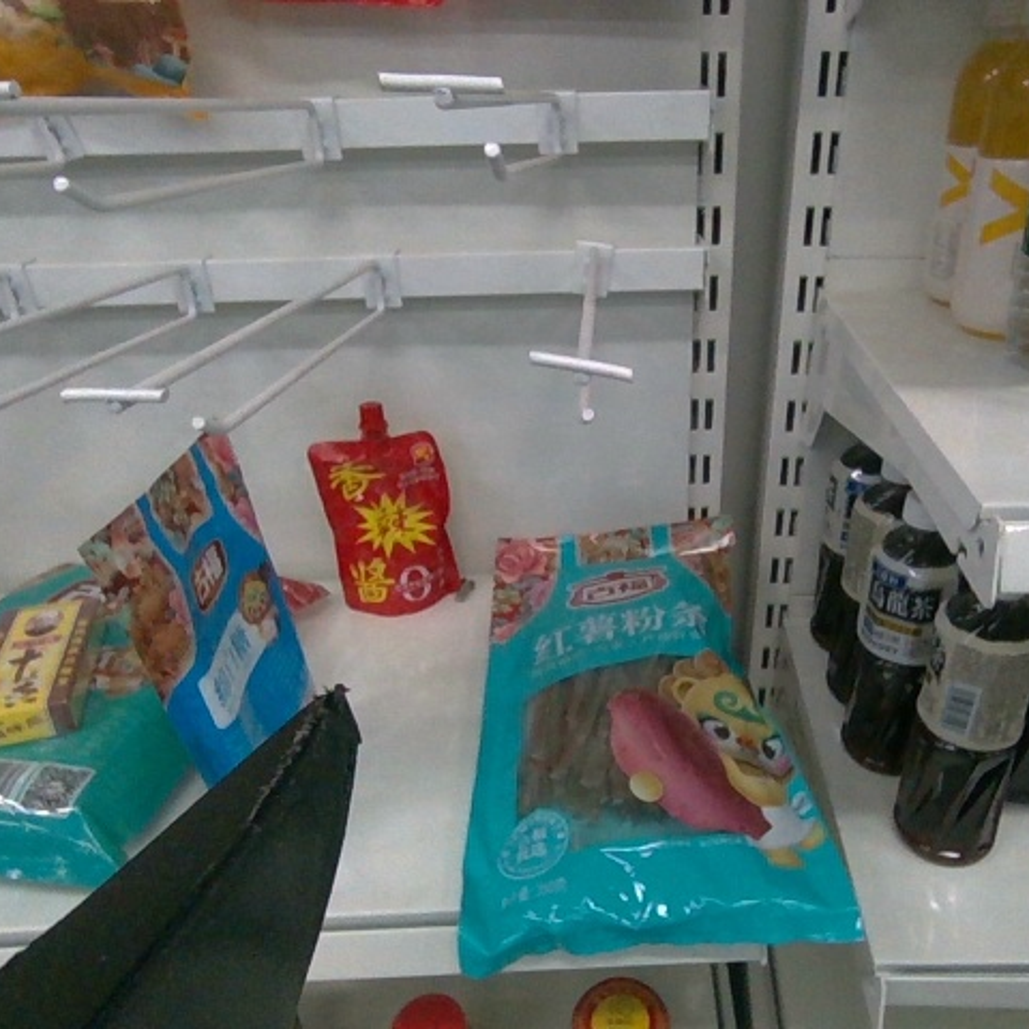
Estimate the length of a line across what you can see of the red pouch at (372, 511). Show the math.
Actual span ≈ 9.1 cm
Opposite edges: (332, 522), (448, 492)
Apparent span = √((448 - 332)² + (522 - 492)²) = 120 px
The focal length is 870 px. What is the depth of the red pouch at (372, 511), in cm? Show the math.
Distance from the camera = focal length × actual span / apparent span = 870 × 9.1 / 120 = 66.0 cm
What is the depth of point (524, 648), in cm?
62.6
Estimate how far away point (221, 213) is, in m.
0.59
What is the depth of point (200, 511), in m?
0.45
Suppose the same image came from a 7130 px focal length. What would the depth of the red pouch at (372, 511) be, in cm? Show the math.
Distance from the camera = focal length × actual span / apparent span = 7130 × 9.1 / 120 = 540.7 cm
